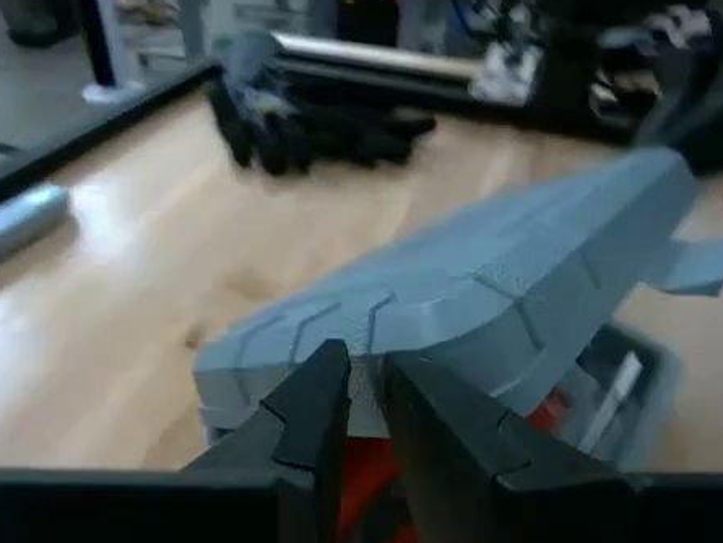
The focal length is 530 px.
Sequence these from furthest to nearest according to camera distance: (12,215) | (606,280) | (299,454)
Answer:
(12,215) > (606,280) > (299,454)

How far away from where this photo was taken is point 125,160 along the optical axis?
449mm

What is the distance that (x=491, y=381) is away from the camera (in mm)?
113

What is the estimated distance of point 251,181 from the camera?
436 millimetres

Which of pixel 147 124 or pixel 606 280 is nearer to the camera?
pixel 606 280

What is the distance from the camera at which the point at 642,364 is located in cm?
29.2

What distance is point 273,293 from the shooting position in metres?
0.33

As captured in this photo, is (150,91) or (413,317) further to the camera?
(150,91)

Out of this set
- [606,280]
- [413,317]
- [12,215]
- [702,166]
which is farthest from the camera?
[12,215]

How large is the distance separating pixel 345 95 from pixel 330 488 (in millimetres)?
546

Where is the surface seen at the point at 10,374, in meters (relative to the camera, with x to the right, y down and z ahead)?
(-0.183, 0.054, 0.258)

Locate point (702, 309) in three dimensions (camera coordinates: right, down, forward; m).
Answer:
(0.214, 0.024, 0.347)

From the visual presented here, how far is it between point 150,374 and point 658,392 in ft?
0.86

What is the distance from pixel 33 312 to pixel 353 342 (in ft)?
0.88

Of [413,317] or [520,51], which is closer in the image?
[413,317]

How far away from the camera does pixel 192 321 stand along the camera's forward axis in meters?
0.30

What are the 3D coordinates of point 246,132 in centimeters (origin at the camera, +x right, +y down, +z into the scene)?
(-10.3, -12.3, 45.9)

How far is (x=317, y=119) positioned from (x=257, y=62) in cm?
11.9

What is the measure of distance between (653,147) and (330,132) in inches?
10.95

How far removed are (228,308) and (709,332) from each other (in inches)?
11.39

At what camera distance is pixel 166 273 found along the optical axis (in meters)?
0.33

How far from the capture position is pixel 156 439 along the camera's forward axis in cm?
23.8

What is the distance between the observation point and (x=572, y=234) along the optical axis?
0.511 ft
